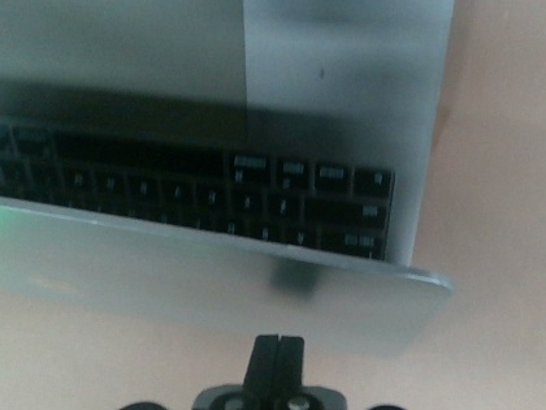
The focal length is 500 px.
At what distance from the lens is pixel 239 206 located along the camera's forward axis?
25.5 cm

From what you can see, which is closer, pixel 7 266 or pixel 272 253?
pixel 272 253

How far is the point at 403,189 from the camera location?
9.03 inches

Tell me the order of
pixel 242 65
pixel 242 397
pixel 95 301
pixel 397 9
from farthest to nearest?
1. pixel 95 301
2. pixel 242 65
3. pixel 397 9
4. pixel 242 397

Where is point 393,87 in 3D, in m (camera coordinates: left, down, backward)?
(-0.050, -0.049, -0.205)

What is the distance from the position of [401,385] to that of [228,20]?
0.236 m

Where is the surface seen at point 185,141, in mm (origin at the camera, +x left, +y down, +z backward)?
(41, -31, -243)

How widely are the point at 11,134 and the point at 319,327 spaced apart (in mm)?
186

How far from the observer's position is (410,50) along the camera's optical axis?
0.195 meters

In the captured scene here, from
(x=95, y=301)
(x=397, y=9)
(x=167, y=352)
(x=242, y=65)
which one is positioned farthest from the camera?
(x=167, y=352)

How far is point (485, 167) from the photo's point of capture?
22.2 cm

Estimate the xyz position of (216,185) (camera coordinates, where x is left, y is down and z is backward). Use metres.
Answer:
(0.028, -0.010, -0.252)

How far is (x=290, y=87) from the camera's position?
21.6cm

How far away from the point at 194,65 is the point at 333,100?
63 millimetres

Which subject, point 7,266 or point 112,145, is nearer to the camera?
point 7,266

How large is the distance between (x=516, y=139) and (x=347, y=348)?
0.118 meters

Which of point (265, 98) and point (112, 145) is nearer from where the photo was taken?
point (265, 98)

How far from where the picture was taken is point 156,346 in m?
0.345

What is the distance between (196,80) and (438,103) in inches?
4.21

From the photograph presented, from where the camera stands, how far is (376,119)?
21.4cm

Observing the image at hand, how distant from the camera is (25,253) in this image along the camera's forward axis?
0.205 meters

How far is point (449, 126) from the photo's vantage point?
0.710 ft

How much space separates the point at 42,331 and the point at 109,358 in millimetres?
50
